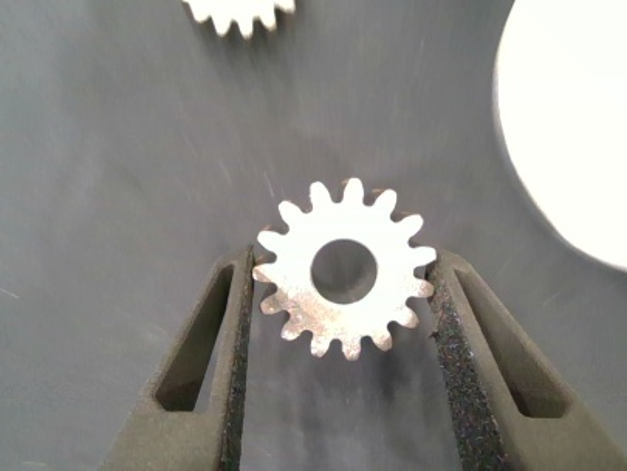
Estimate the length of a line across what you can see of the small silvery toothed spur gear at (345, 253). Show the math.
True span ≈ 3.7 cm
Edges: (337, 338), (353, 178)
Apparent span = sqrt((353 - 337)^2 + (338 - 178)^2) = 161 px
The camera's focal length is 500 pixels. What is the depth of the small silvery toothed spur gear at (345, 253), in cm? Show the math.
Distance from the camera = focal length * true span / apparent span = 500 * 3.7 / 161 = 11.5 cm
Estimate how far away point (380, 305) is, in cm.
11.6
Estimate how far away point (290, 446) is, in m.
0.18
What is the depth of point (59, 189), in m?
0.17
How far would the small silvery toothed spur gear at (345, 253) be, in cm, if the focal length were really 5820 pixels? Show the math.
Distance from the camera = focal length * true span / apparent span = 5820 * 3.7 / 161 = 133.8 cm
